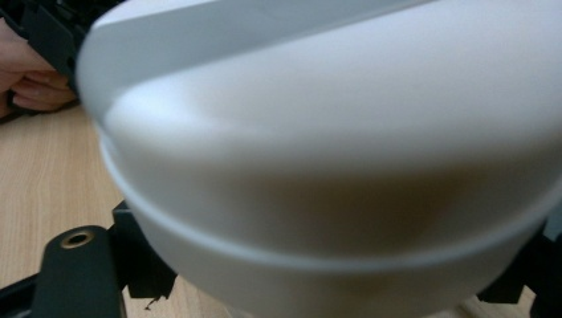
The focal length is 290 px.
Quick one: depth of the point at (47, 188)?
It's 188mm away.
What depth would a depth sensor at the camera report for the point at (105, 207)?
About 172mm from the camera.
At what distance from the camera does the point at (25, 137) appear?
I'd estimate 233mm.
